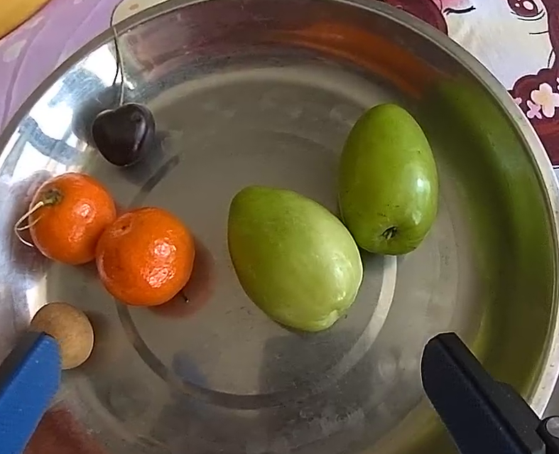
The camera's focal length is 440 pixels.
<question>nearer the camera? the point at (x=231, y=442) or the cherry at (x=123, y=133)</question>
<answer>the point at (x=231, y=442)</answer>
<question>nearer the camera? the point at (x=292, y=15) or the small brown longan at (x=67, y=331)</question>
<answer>the small brown longan at (x=67, y=331)</answer>
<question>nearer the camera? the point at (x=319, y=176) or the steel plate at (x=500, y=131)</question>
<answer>the steel plate at (x=500, y=131)</answer>
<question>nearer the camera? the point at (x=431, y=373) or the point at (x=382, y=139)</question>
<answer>the point at (x=431, y=373)</answer>
